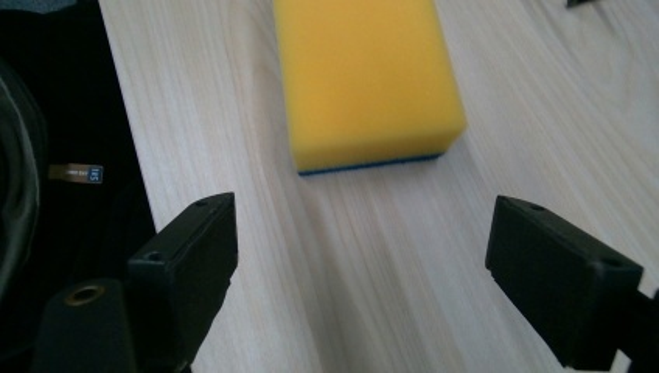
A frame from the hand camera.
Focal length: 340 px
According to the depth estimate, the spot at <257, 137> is 164 millimeters from the camera.
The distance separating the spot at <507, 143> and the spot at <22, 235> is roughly 297 millimeters.
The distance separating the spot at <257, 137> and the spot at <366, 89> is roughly 61 millimeters.
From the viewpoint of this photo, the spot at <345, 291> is 147 millimeters away.
